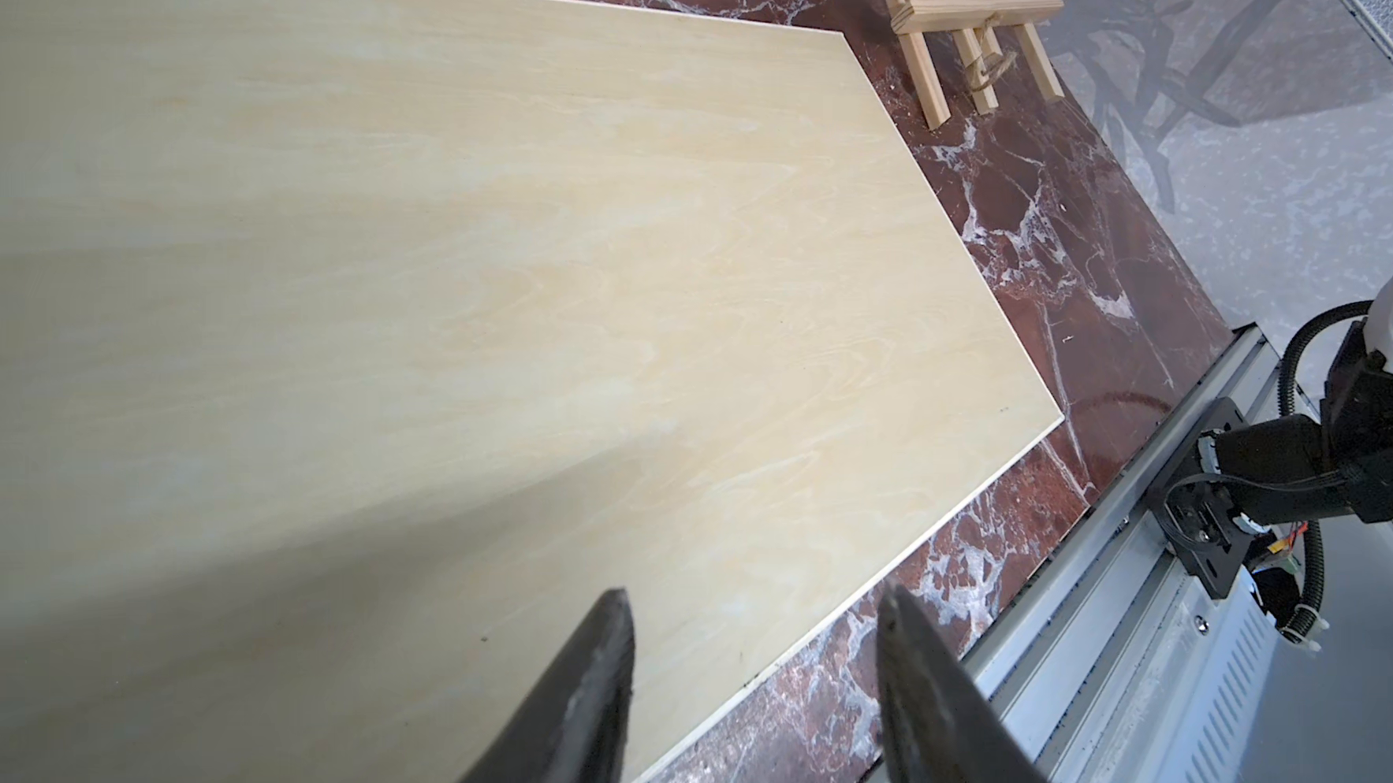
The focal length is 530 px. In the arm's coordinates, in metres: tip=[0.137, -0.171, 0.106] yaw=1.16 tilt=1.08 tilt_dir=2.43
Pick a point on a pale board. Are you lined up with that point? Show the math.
Pale board: pixel (497, 305)
Spot straight below the gripper: (606, 628)
Offset right in the image ≈ -0.054 m
Offset up in the image ≈ 0.096 m
Image right, in the arm's axes = (cos(yaw), sin(yaw)) = (cos(1.16), sin(1.16)) = (0.399, 0.917)
Image up, in the arm's axes = (-sin(yaw), cos(yaw)) = (-0.917, 0.399)
Move = offset right * image right + offset up * image up = -0.054 * (0.399, 0.917) + 0.096 * (-0.917, 0.399) = (-0.110, -0.011) m
Goal = tip + move = (0.137, -0.171) + (-0.110, -0.011) = (0.027, -0.182) m
Length of the move = sqrt((-0.110)^2 + (-0.011)^2) = 0.111 m
Lined up (within 0.02 m)? 0.111 >= 0.02, so no
